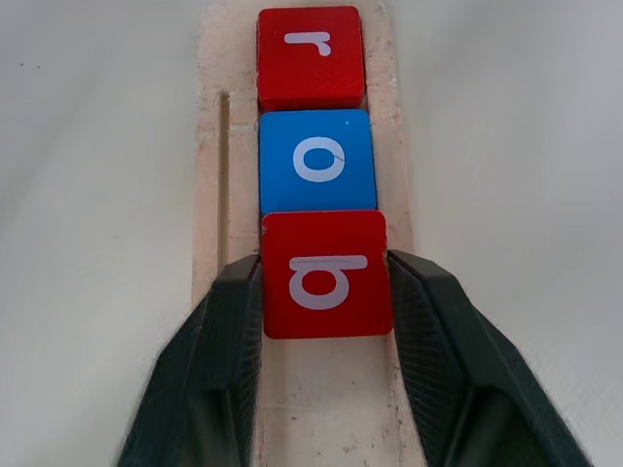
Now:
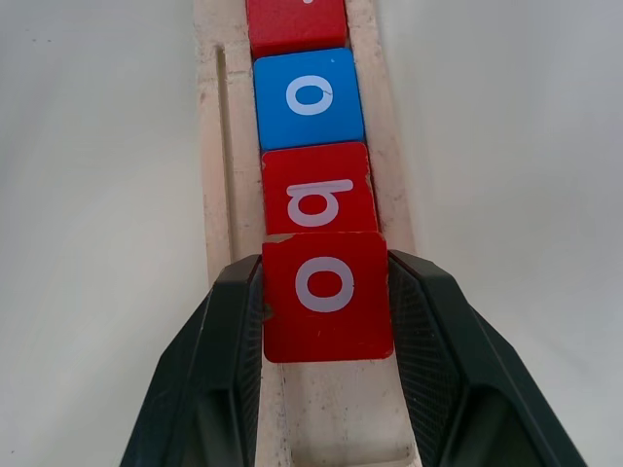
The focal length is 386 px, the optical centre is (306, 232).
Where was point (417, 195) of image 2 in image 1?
hidden
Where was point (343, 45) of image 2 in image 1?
[359, 104]
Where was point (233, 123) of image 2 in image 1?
[232, 180]
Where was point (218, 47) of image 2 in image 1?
[223, 93]
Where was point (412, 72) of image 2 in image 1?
[432, 141]
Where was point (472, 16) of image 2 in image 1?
[500, 82]
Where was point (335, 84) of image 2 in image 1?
[348, 149]
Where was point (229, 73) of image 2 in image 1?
[232, 124]
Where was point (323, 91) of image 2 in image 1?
[334, 156]
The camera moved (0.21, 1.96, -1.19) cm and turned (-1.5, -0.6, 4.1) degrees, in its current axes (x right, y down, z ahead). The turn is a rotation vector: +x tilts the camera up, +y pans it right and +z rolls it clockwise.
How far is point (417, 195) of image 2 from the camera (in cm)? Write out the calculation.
In image 1: hidden, so can't triangulate
Depth ≈ 11.6 cm
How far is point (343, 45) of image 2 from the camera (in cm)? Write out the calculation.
In image 1: (359, 104)
Lens distortion: small
Corrected for the turn = (359, 104) rotated by (1.5, 0.6, -4.1) degrees = (354, 89)
Disparity in y = 89 − 45 = 44 px
Pixels from centre = 89 − 232 = -143 px
Depth = (focal length × move down − pixels from centre × move ahead) / disparity = (386 × 1.96 − (-143) × (-1.19)) / 44 = (756.56 − 170.17) / 44 = 586.39 / 44 = 13.3 cm
